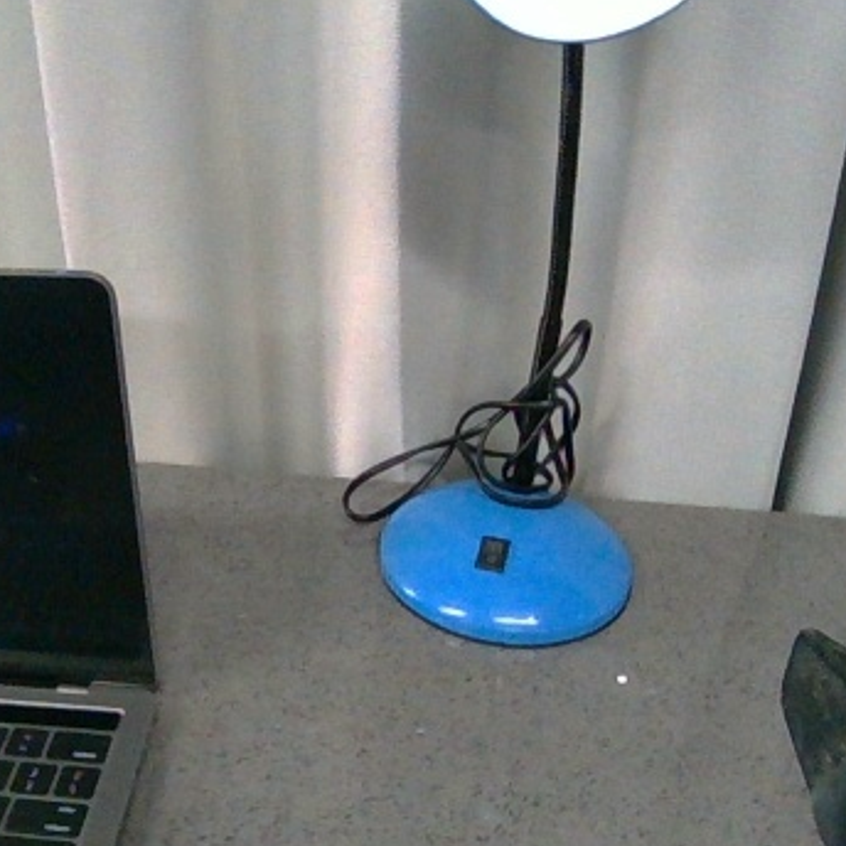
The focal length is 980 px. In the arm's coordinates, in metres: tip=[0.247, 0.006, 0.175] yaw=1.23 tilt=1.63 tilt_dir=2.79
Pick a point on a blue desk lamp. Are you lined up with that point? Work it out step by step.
Blue desk lamp: pixel (507, 561)
Going straight down, the gripper lands: below the image
Error right in the image ≈ 0.105 m
Error up in the image ≈ 0.351 m
Image right, in the arm's axes = (cos(yaw), sin(yaw)) = (cos(1.23), sin(1.23)) = (0.334, 0.942)
Image up, in the arm's axes = (-sin(yaw), cos(yaw)) = (-0.942, 0.334)
Move = error right * image right + error up * image up = 0.105 * (0.334, 0.942) + 0.351 * (-0.942, 0.334) = (-0.296, 0.216) m
Target = tip + move = (0.247, 0.006) + (-0.296, 0.216) = (-0.049, 0.222) m
Distance to move = sqrt((-0.296)^2 + 0.216^2) = 0.366 m
Lined up (within 0.02 m)? 0.366 >= 0.02, so no
